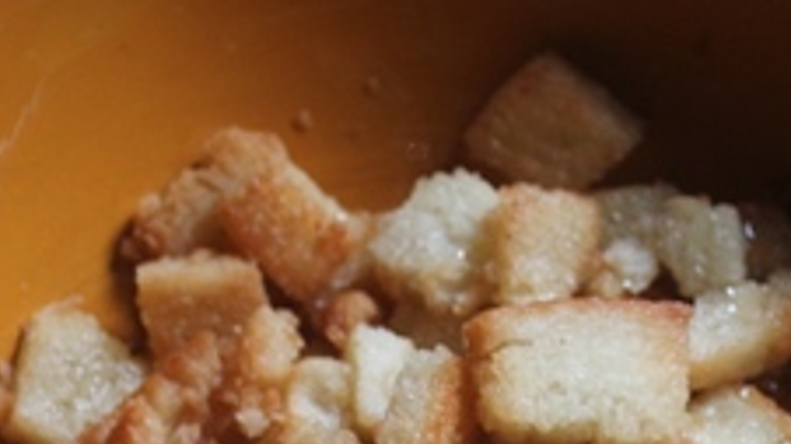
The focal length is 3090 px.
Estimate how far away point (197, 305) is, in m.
0.38
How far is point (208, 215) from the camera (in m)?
0.39
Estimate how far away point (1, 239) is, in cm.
37.7
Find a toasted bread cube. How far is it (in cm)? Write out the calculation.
Pixel: (579, 375)
Edge pixels: (474, 379), (687, 372)
Size in pixels = sqrt((687 - 474)^2 + (379 - 372)^2) = 213 px
Actual size ≈ 2.5 cm
Distance = focal length * actual size / size in pixels = 3090 * 2.5 / 213 = 36.3 cm
